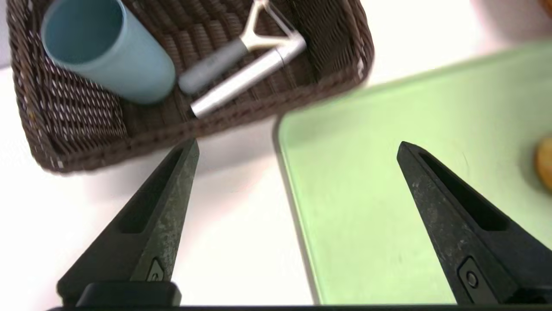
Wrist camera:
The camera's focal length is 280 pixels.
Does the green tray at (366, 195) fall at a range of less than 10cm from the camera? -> nope
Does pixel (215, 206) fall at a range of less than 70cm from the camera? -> yep
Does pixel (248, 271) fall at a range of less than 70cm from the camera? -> yep
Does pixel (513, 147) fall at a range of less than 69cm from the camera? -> yep
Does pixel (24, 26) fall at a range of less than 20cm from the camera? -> nope
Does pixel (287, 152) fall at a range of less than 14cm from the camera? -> nope
